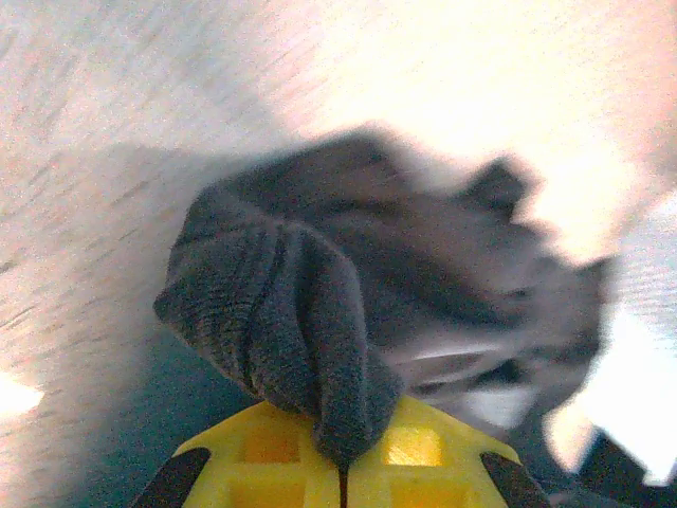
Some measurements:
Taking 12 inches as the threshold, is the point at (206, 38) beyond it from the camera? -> no
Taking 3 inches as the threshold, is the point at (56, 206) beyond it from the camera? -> yes
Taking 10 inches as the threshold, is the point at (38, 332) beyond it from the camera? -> no
